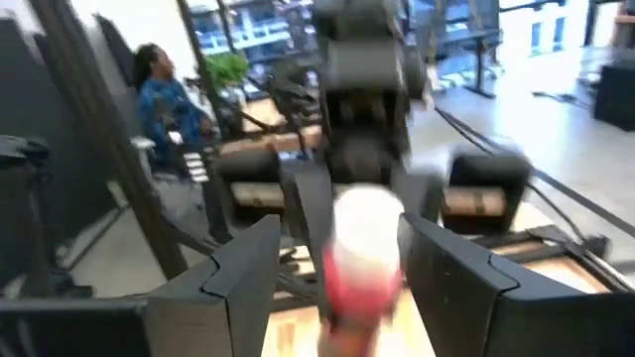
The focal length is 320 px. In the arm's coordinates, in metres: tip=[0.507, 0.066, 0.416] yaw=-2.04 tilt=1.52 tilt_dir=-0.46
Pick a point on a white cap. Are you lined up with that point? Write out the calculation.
White cap: at (367, 206)
Spot straight below the gripper: (360, 293)
Gap right in the picture ≈ 0.010 m
Gap up in the picture ≈ 0.023 m
Picture right, in the arm's axes = (cos(yaw), sin(yaw)) = (cos(-2.04), sin(-2.04)) = (-0.452, -0.892)
Picture up, in the arm's axes = (-sin(yaw), cos(yaw)) = (0.892, -0.452)
Move = gap right · picture right + gap up · picture up = 0.010 · (-0.452, -0.892) + 0.023 · (0.892, -0.452) = (0.016, -0.019) m
New position = tip + move = (0.507, 0.066) + (0.016, -0.019) = (0.523, 0.047) m
Distance to move = √(0.016² + (-0.019)²) = 0.025 m
Lined up (within 0.02 m)? 0.025 ≥ 0.02, so no
